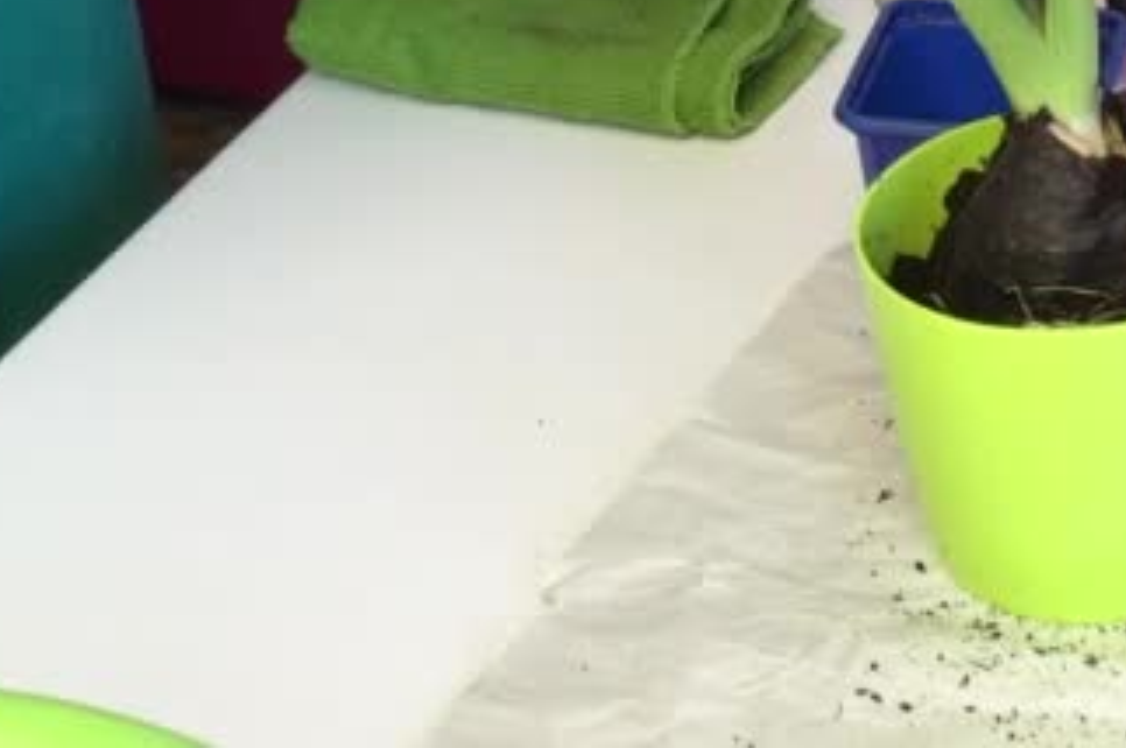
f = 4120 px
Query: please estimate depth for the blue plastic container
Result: Looks like 1.42 m.
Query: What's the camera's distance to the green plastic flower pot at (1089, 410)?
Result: Roughly 1.20 m from the viewpoint.
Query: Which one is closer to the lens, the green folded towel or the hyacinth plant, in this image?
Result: The hyacinth plant.
